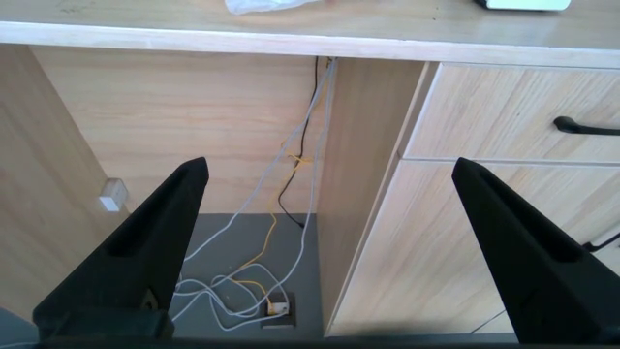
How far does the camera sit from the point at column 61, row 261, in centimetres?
~90.1 centimetres
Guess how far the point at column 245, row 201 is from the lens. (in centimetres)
~119.5 centimetres
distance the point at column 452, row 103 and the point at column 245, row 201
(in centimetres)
~95.5 centimetres
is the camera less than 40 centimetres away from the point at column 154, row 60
no
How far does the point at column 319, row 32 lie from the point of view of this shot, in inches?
~10.9 inches
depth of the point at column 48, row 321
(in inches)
~2.6 inches
